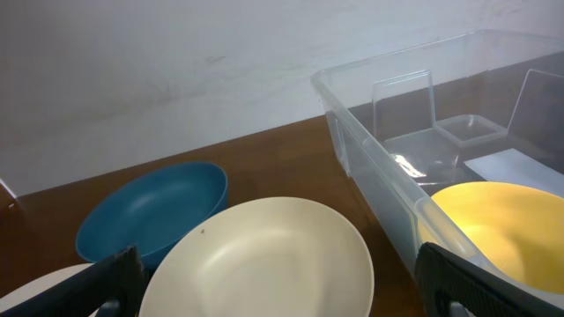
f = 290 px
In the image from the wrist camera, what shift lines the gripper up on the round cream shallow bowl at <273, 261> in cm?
left 1.0, then down 16.5

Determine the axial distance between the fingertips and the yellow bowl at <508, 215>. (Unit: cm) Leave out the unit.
13.3

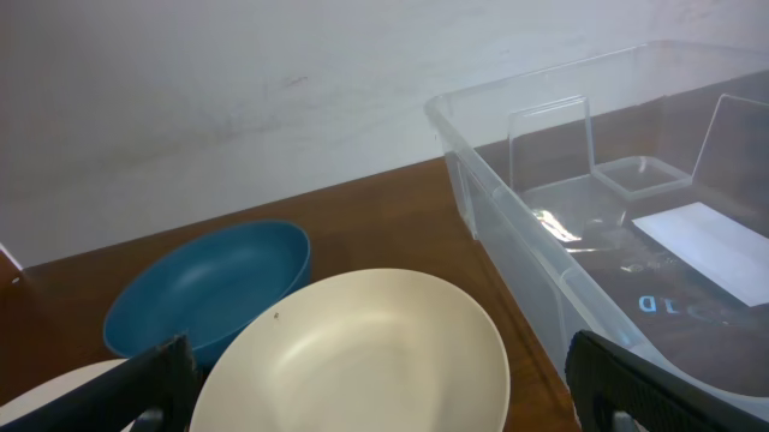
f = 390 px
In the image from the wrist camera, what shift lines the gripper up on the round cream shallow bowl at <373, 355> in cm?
left 1.0, then down 16.6

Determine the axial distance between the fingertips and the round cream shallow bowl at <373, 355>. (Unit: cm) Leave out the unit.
16.1

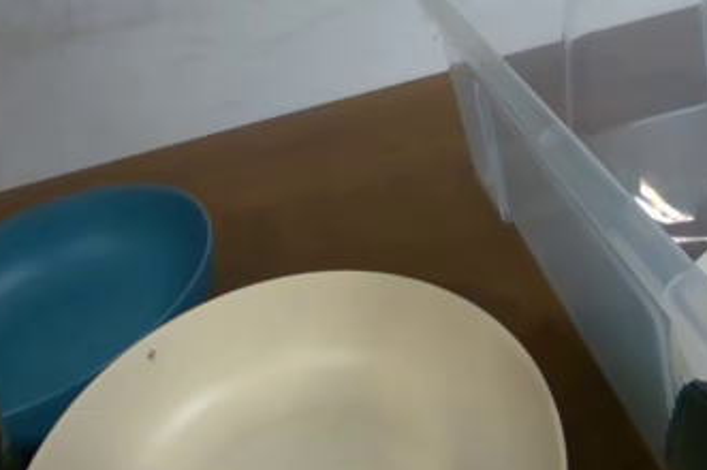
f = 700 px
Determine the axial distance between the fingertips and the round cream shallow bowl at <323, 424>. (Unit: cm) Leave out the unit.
16.1

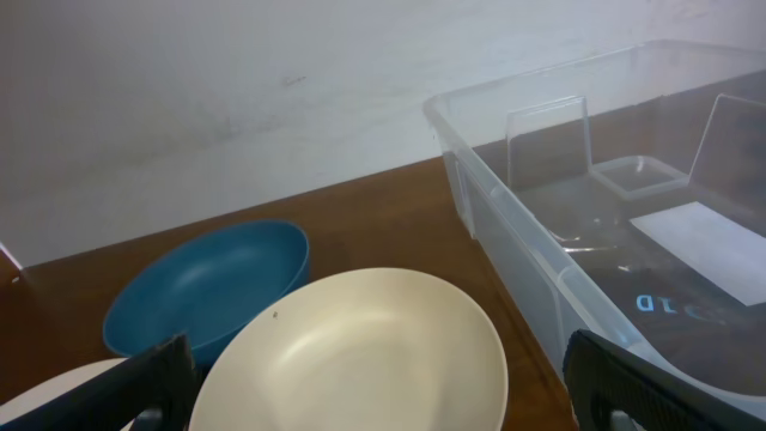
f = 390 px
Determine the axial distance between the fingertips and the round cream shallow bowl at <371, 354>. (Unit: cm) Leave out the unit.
16.1

